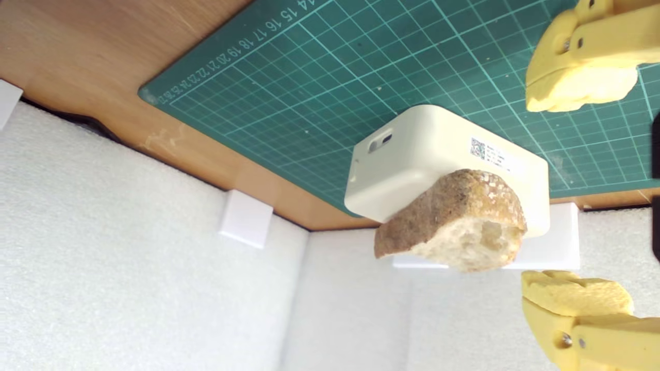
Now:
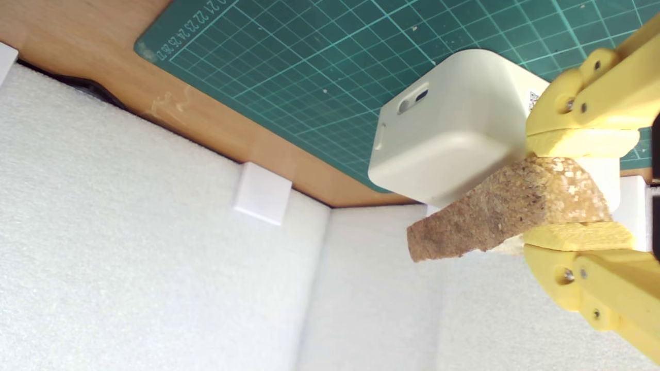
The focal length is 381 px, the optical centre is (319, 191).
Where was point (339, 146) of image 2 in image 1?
[317, 176]
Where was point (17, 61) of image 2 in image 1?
[21, 99]
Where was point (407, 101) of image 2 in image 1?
[376, 142]
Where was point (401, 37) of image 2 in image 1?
[369, 94]
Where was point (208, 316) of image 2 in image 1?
[194, 335]
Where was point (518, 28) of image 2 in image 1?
[459, 90]
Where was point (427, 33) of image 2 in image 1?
[389, 92]
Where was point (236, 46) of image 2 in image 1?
[232, 95]
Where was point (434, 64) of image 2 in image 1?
[396, 114]
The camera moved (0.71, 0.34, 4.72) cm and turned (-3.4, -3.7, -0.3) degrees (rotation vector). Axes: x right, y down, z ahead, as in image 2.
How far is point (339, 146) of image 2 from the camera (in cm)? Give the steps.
Same point in image 1: (317, 176)
Lens distortion: small
With the camera's turn undone = (317, 176) rotated by (3.4, 3.7, 0.3) degrees = (342, 153)
Disparity in y = 153 - 146 = 7 px, too small to triangulate
Depth by eye ≈ 39.5 cm
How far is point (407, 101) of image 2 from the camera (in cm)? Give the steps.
Same point in image 1: (376, 142)
Lens distortion: small
With the camera's turn undone = (376, 142) rotated by (3.4, 3.7, 0.3) degrees = (402, 118)
Disparity in y = 118 - 101 = 17 px
Pixels from centre = 118 - 191 = -73 px
Depth = (focal length × move down - pixels from centre × move ahead) / disparity = (381 × 0.34 - (-73) × 4.72) / 17 = (129.54 - (-344.56)) / 17 = 474.1 / 17 = 27.9 cm
